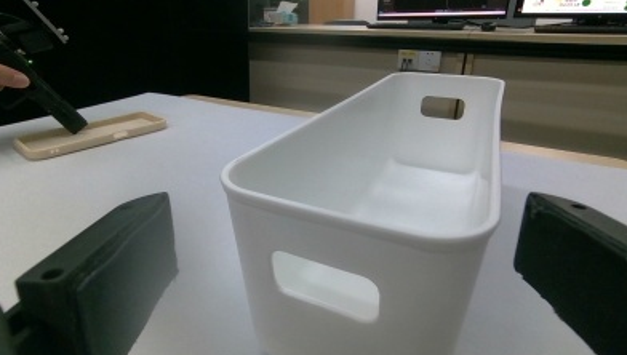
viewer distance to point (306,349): 5.8 inches
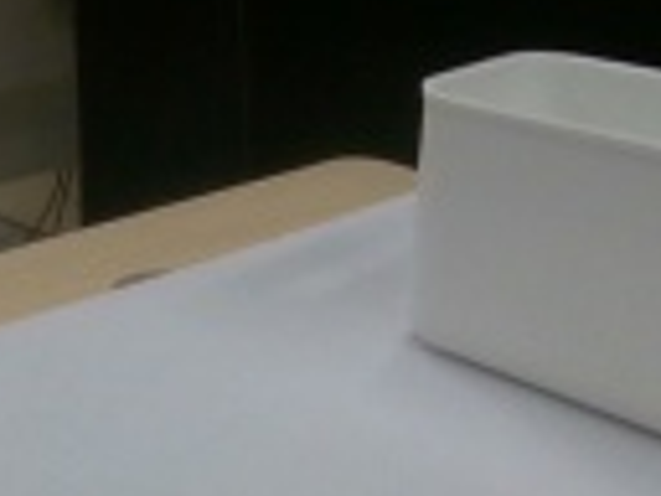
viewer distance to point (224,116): 58.0 inches
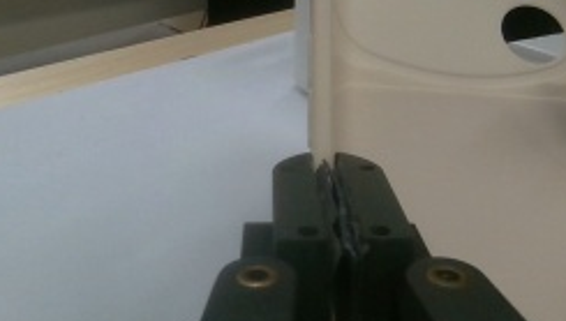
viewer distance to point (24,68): 58.1 inches
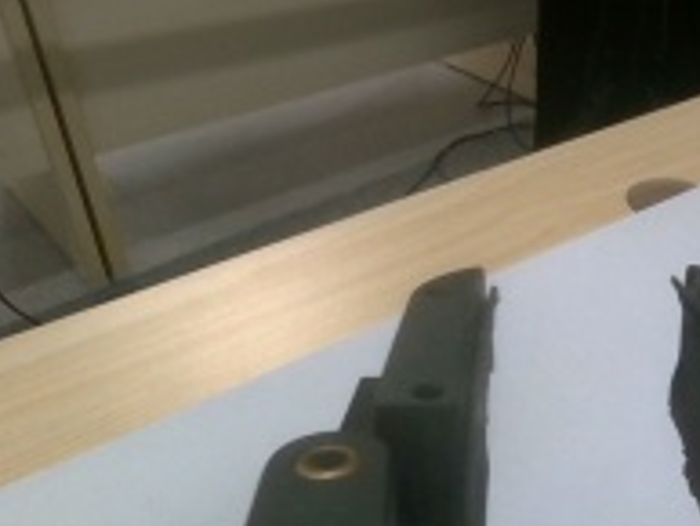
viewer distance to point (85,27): 50.9 inches
